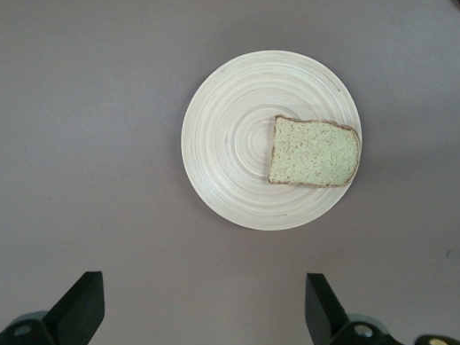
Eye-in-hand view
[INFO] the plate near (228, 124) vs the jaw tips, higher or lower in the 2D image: higher
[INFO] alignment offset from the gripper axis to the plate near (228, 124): right by 1 cm, then up by 9 cm
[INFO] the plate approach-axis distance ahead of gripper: 44 cm
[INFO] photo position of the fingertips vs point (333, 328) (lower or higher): higher
